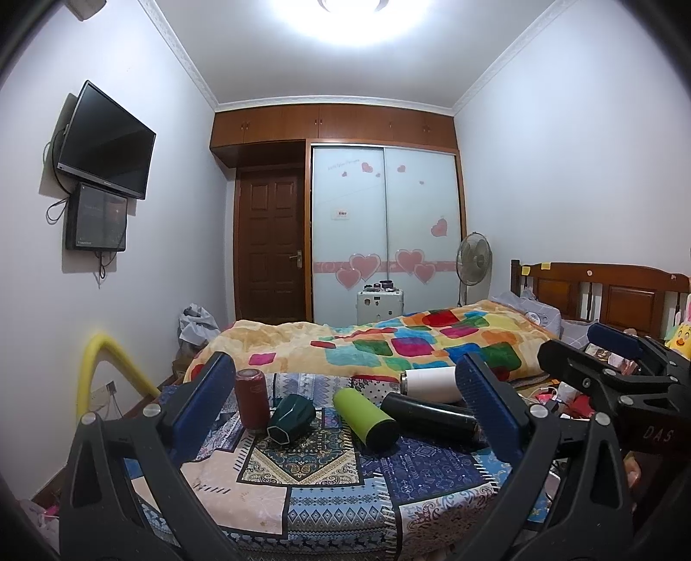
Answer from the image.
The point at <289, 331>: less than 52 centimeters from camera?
Nope.
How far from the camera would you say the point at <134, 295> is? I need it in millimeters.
About 1194 millimeters.
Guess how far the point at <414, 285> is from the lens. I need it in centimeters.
That's 244 centimeters.
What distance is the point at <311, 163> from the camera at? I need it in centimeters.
Its depth is about 233 centimeters.
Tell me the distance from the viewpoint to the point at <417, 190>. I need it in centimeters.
It's about 241 centimeters away.
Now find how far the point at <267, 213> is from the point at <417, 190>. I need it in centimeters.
Best guess: 168 centimeters.
